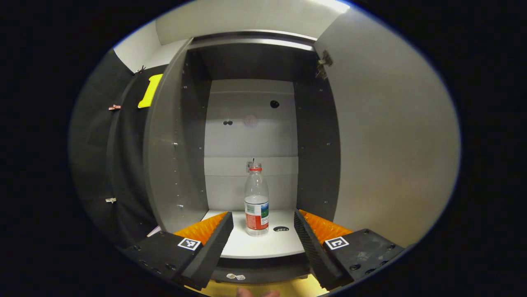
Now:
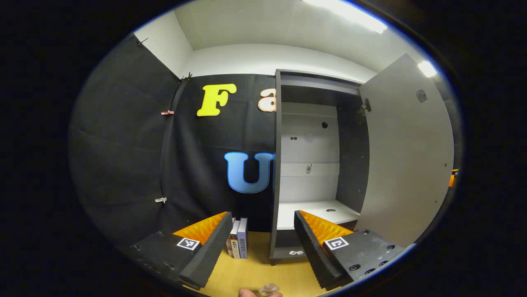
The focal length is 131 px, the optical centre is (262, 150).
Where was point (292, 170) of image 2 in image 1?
[224, 167]
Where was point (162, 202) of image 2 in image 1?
[111, 202]
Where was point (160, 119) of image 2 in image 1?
[108, 114]
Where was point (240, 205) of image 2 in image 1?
hidden
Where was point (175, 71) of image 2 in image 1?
[130, 66]
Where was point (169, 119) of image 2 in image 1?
[115, 114]
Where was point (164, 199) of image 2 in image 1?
[114, 200]
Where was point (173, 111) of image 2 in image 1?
[119, 106]
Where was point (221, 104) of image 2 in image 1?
hidden
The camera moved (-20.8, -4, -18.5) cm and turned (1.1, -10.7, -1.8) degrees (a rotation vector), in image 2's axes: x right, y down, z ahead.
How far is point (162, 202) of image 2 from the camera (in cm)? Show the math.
In image 1: (111, 202)
Lens distortion: too large to triangulate
Depth: about 67.9 cm
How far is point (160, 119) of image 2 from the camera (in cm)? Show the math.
In image 1: (108, 114)
Lens distortion: too large to triangulate
Depth: about 72.7 cm
